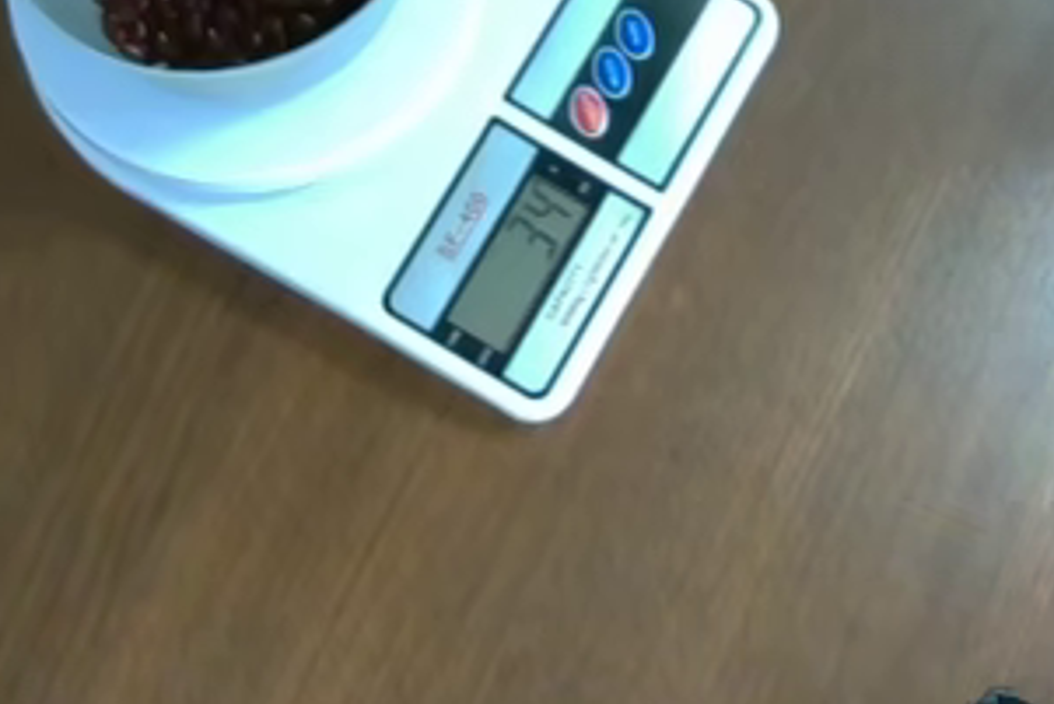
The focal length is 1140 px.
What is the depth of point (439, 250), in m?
0.336
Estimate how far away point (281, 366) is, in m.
0.353
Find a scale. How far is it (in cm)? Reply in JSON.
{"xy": [449, 190], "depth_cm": 33.9}
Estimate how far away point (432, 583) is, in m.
0.338
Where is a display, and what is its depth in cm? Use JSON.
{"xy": [519, 260], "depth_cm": 33.7}
